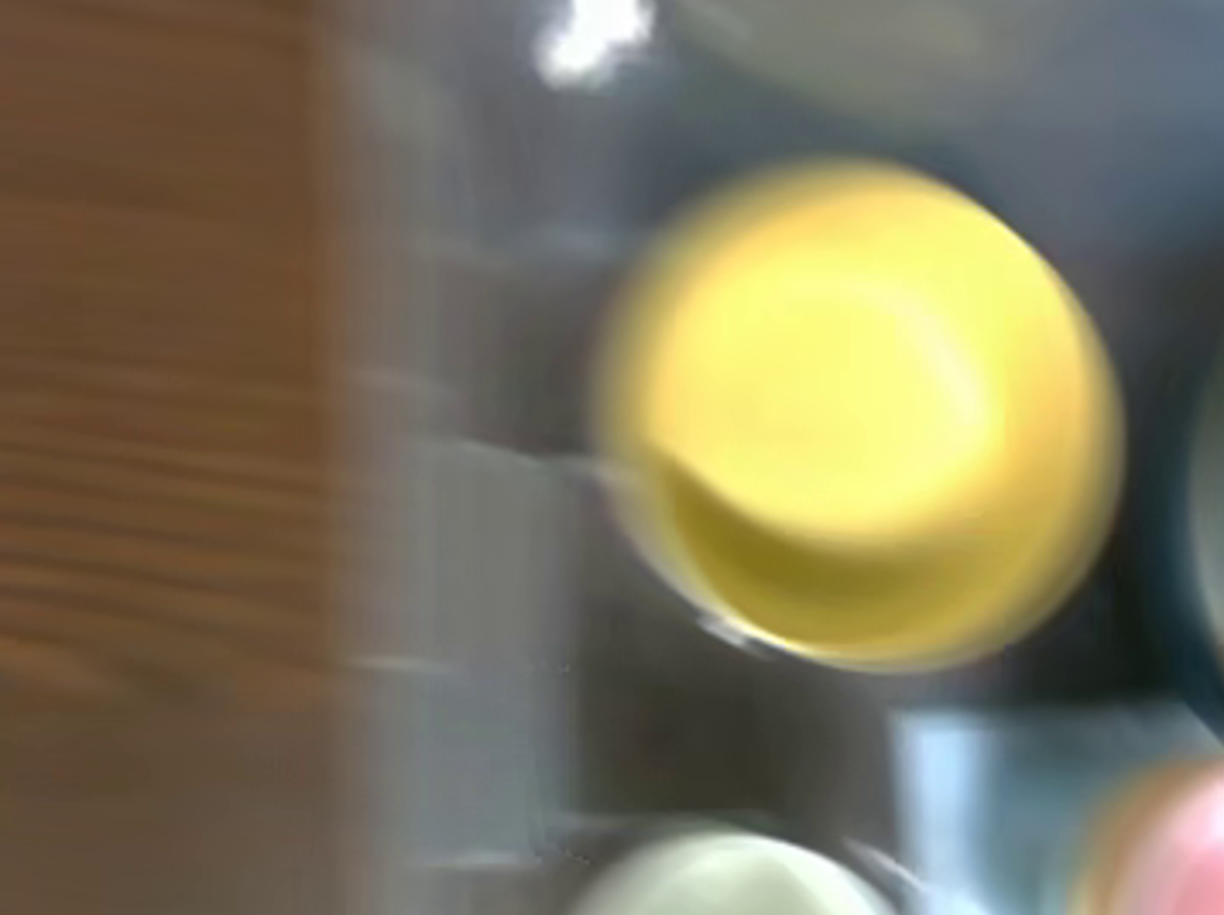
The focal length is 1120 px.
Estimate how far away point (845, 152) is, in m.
0.345
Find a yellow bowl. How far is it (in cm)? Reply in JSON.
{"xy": [862, 430], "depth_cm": 31.5}
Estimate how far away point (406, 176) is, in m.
0.335
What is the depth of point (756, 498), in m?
0.311
